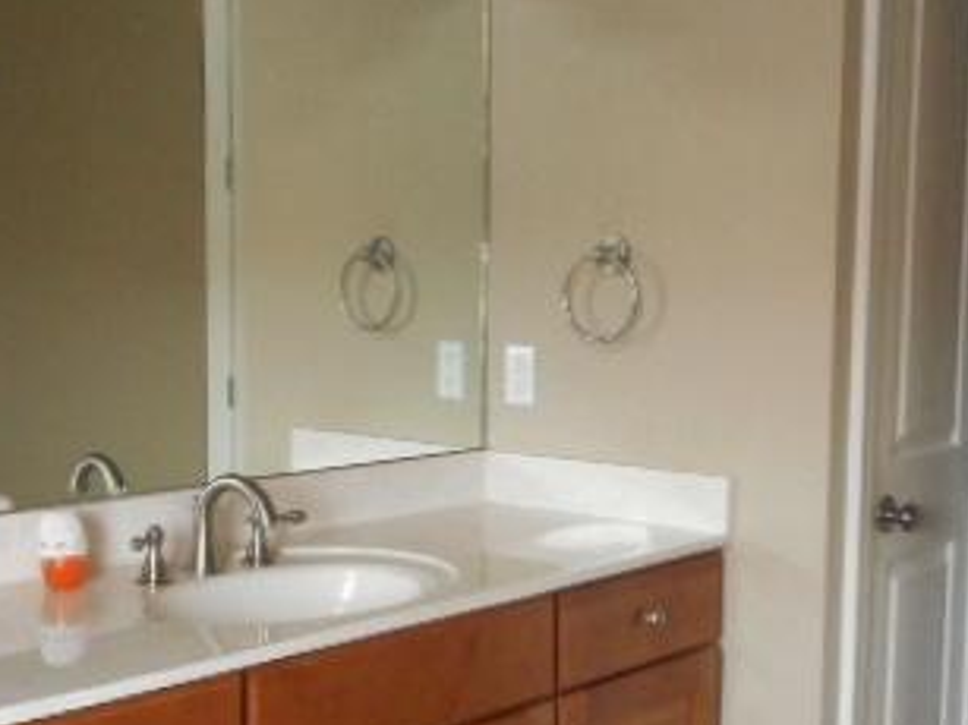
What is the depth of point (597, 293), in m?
2.559
